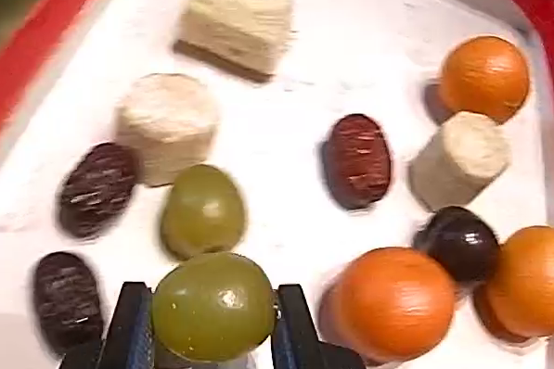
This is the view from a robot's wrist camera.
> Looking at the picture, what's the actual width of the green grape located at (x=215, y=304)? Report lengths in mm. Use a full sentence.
The real width of the green grape located at (x=215, y=304) is roughly 25 mm.
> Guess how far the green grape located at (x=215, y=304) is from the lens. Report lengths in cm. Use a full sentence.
Measured from the camera, the green grape located at (x=215, y=304) is 10.9 cm away.
